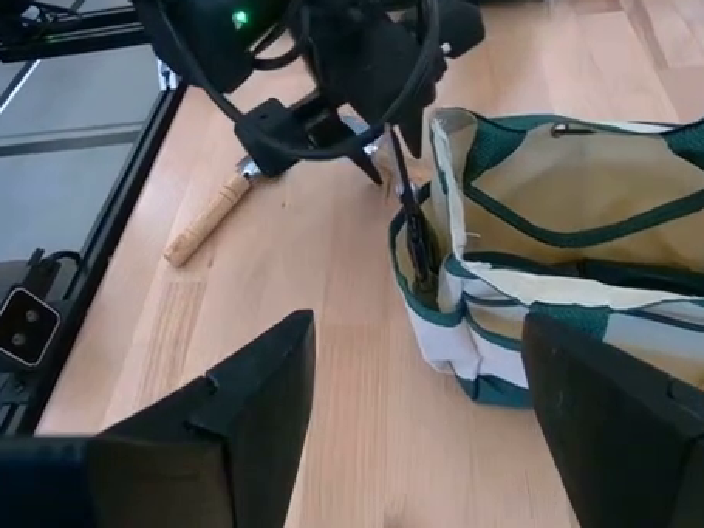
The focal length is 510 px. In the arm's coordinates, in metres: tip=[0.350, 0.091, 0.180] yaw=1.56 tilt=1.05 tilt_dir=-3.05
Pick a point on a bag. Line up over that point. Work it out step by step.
Bag: at (628, 268)
Spot straight below the gripper: (465, 520)
Gap right in the picture: about 0.113 m
Gap up in the picture: about 0.129 m
Picture right, in the arm's axes = (cos(yaw), sin(yaw)) = (cos(1.56), sin(1.56)) = (0.011, 1.000)
Picture up, in the arm's axes = (-sin(yaw), cos(yaw)) = (-1.000, 0.011)
Move = gap right * picture right + gap up * picture up = 0.113 * (0.011, 1.000) + 0.129 * (-1.000, 0.011) = (-0.128, 0.114) m
Goal = tip + move = (0.350, 0.091) + (-0.128, 0.114) = (0.222, 0.205) m
Distance to move = sqrt((-0.128)^2 + 0.114^2) = 0.171 m
Already lined up (within 0.02 m)? 0.171 >= 0.02, so no
